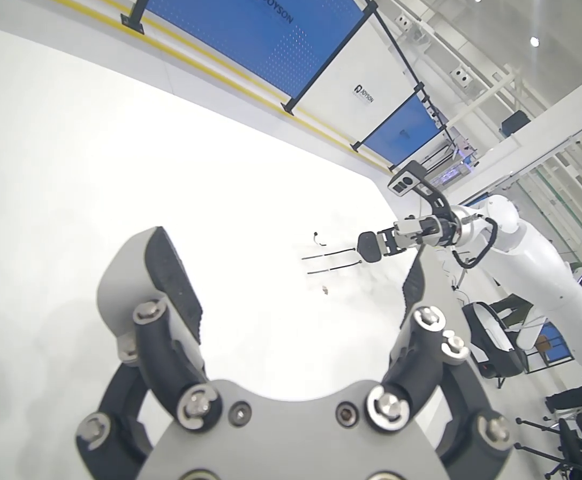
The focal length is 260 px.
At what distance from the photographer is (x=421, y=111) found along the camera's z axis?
10.382 feet

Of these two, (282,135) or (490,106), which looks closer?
(282,135)

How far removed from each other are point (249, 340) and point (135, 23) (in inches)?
81.50

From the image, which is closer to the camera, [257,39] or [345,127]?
[257,39]

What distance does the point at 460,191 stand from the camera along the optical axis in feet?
12.318

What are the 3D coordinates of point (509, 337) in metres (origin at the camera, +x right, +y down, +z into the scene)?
(1.950, 0.881, 2.184)

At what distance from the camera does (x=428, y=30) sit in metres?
4.138

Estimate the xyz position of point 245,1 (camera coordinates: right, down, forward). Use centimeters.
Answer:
(-30.4, -157.1, 158.3)

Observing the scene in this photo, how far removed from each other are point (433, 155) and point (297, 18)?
3.153m

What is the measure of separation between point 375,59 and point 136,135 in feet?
9.151

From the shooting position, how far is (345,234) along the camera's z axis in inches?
20.83

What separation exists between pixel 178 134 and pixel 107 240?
19.8cm

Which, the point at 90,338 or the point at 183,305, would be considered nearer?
the point at 183,305

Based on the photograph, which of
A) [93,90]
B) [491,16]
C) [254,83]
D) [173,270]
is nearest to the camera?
[173,270]

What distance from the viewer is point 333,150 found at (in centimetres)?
278.5

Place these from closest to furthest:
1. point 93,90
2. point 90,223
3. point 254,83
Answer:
point 90,223
point 93,90
point 254,83

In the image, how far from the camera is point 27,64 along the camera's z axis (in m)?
0.236

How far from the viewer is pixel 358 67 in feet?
7.736

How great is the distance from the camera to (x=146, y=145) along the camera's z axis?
0.292 metres

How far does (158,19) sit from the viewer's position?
1.544 m

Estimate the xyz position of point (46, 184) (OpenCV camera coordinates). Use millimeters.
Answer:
(-195, -44, 195)

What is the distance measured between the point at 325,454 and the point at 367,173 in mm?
3345
